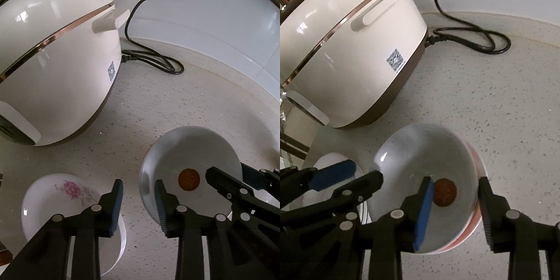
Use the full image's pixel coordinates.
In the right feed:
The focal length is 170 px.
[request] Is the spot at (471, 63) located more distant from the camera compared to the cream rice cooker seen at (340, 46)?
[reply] Yep.
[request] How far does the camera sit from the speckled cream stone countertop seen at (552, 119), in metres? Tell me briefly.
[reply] The speckled cream stone countertop seen at (552, 119) is at a depth of 0.144 m.
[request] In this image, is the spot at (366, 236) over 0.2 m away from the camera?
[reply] Nope.
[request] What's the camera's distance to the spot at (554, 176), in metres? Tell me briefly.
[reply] Along the camera's viewing axis, the spot at (554, 176) is 0.121 m out.
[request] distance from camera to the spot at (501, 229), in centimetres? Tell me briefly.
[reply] Looking through the camera, the spot at (501, 229) is about 6.8 cm away.
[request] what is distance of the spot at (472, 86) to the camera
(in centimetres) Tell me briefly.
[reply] The depth of the spot at (472, 86) is 20.7 cm.
